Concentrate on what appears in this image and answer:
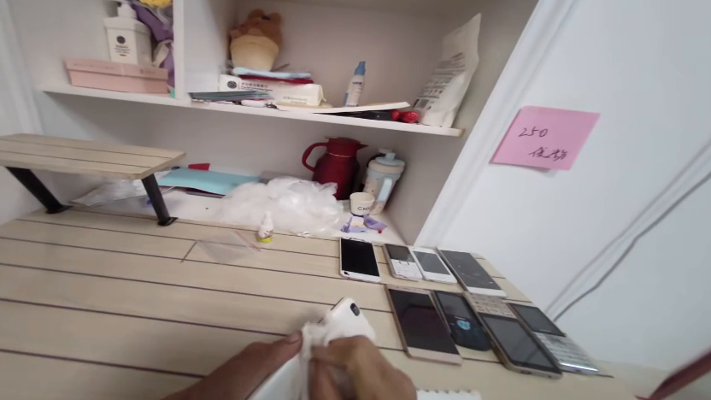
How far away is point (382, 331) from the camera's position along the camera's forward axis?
43.0cm

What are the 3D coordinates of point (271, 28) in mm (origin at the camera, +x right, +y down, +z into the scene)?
(-201, -569, 587)

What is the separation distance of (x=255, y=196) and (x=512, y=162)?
56.4cm

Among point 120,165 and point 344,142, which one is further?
point 344,142

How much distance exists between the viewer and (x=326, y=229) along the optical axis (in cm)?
66.3

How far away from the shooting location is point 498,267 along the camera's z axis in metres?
0.779

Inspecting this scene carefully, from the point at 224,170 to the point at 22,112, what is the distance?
54.5 centimetres

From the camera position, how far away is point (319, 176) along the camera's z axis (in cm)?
83.8

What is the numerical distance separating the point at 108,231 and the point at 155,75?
472 millimetres

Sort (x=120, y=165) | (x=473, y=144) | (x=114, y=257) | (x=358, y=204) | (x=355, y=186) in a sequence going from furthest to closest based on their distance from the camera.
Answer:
(x=355, y=186)
(x=358, y=204)
(x=473, y=144)
(x=114, y=257)
(x=120, y=165)

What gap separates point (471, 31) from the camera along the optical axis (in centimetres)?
47.2

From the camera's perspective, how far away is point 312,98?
0.654 m

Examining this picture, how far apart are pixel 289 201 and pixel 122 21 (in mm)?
710

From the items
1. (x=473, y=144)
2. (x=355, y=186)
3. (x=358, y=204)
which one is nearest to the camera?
(x=473, y=144)

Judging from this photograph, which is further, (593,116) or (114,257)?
(593,116)

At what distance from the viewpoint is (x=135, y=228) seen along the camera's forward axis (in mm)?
496

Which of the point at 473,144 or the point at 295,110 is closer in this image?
the point at 295,110

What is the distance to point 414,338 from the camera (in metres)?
0.889

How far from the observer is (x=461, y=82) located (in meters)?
0.521

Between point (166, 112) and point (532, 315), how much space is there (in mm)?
1193

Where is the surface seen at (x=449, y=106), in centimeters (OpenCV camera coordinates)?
(17.4, -23.9, 54.9)

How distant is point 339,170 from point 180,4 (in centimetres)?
60.8

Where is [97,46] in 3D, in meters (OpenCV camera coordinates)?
(-0.601, -0.481, 0.466)
